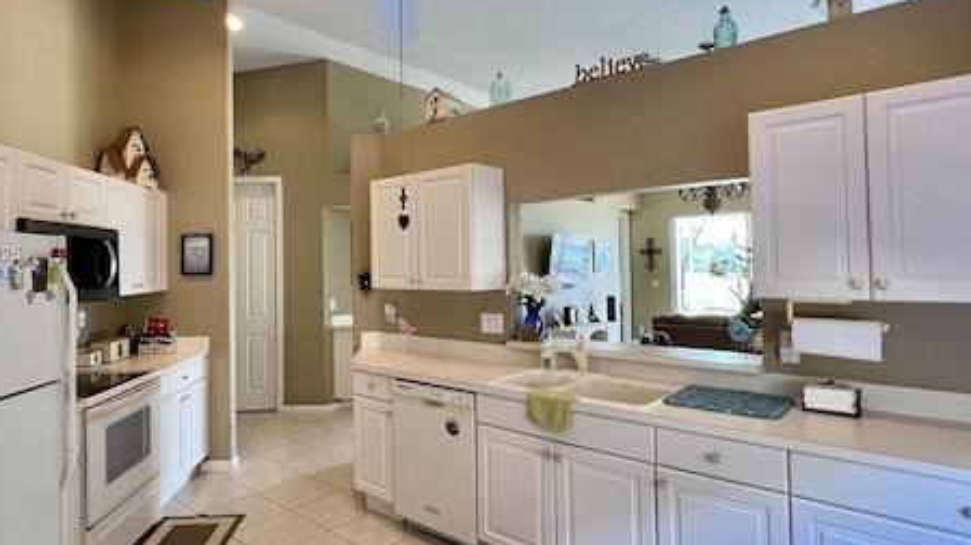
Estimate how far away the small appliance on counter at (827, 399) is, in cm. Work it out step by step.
Edge pixels: (801, 393), (861, 401)
Actual span ≈ 23.6 cm
Span in the image = √((861 - 801)² + (401 - 393)²) = 61 px
Focal length ≈ 550 px
Distance from the camera = focal length × actual span / span in the image = 550 × 23.6 / 61 = 212.8 cm
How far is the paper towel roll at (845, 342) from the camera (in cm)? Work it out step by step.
Edge pixels: (790, 336), (883, 342)
Actual span ≈ 34.8 cm
Span in the image = √((883 - 790)² + (342 - 336)²) = 93 px
Distance from the camera = focal length × actual span / span in the image = 550 × 34.8 / 93 = 205.8 cm
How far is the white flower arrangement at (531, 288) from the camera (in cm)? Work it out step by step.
Edge pixels: (509, 277), (563, 289)
Actual span ≈ 32.3 cm
Span in the image = √((563 - 509)² + (289 - 277)²) = 55 px
Distance from the camera = focal length × actual span / span in the image = 550 × 32.3 / 55 = 323.0 cm
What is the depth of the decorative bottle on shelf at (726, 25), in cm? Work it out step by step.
Edge pixels: (725, 5), (725, 48)
Actual span ≈ 20.7 cm
Span in the image = 48 - 5 = 43 px
Distance from the camera = focal length × actual span / span in the image = 550 × 20.7 / 43 = 264.8 cm
